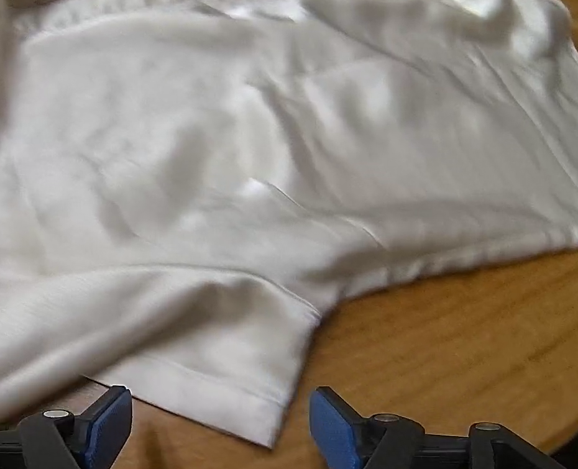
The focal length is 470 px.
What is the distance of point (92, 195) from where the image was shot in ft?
0.65

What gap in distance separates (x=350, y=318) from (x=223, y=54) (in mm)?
160

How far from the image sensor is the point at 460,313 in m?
0.21

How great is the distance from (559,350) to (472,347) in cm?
5.8

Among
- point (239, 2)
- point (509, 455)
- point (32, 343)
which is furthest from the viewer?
point (239, 2)

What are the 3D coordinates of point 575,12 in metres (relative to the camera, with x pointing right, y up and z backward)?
(0.333, 0.255, -0.414)

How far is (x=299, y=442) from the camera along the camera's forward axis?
0.17 metres

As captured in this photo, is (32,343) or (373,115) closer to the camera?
(32,343)

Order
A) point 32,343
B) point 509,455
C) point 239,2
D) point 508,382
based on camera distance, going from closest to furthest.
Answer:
point 509,455 < point 32,343 < point 508,382 < point 239,2

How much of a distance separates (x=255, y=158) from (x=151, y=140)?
0.166ft

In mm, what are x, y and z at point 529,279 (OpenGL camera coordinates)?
(129, -21, -226)

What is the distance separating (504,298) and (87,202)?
20.5cm

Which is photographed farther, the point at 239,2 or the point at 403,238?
the point at 239,2

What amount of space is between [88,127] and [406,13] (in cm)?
23.2

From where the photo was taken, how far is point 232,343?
179 millimetres

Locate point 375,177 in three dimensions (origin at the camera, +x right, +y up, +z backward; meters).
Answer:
(0.043, 0.028, -0.229)

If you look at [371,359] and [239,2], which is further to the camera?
[239,2]

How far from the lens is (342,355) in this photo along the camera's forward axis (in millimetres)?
189

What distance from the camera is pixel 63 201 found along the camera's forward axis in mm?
194

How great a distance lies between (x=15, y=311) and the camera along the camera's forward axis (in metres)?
0.16

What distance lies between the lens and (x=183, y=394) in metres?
0.17

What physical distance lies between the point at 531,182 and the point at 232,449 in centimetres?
22.4

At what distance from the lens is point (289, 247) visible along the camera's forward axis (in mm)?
196
